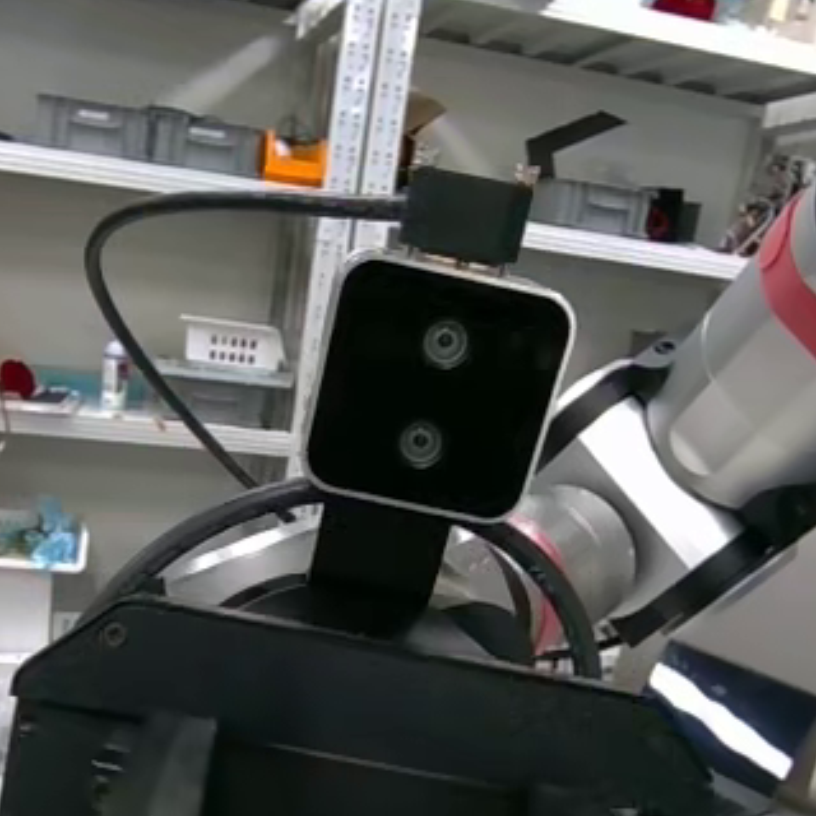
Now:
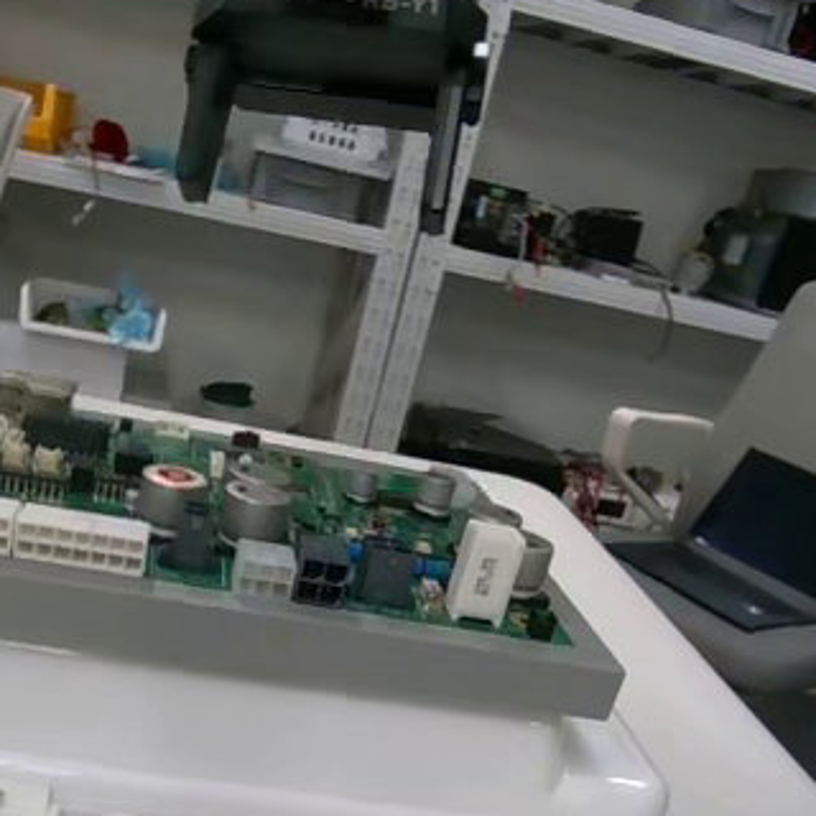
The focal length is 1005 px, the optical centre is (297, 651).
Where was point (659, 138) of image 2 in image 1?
hidden
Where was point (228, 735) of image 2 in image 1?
out of view
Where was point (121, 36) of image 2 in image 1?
[19, 273]
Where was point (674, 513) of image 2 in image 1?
hidden
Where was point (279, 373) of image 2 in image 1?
hidden
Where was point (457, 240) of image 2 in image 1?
hidden
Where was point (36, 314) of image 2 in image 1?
out of view
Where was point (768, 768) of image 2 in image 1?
out of view
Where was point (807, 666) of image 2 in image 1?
out of view
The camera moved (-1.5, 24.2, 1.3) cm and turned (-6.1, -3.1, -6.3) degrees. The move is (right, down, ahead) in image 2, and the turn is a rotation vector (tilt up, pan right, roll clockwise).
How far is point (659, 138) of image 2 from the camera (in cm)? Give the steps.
In image 1: hidden, so can't triangulate
Estimated depth ≈ 294.1 cm
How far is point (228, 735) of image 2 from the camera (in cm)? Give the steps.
In image 1: out of view, so can't triangulate
Estimated depth ≈ 26.2 cm
